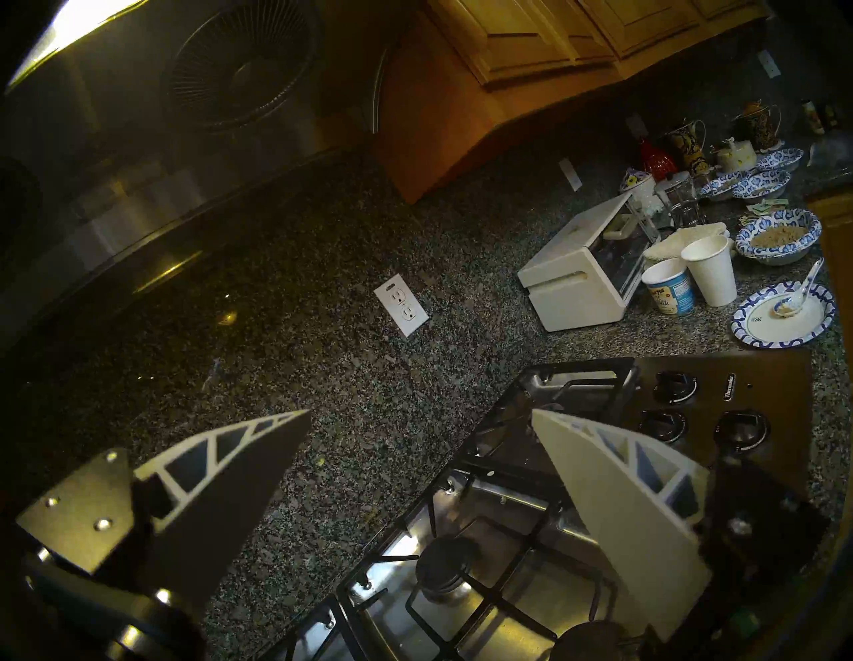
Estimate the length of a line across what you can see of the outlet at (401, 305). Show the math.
Actual span ~ 11.1 cm
Endpoints: (385, 282), (417, 327)
Apparent span = sqrt((417 - 385)**2 + (327 - 282)**2) = 55 px
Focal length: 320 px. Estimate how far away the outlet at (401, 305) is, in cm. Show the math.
Distance from the camera = focal length * actual span / apparent span = 320 * 11.1 / 55 = 64.6 cm
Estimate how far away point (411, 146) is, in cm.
59.0
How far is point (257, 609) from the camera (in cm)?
44.1
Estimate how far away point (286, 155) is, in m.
0.506
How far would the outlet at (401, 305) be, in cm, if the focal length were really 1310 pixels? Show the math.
Distance from the camera = focal length * actual span / apparent span = 1310 * 11.1 / 55 = 264.4 cm
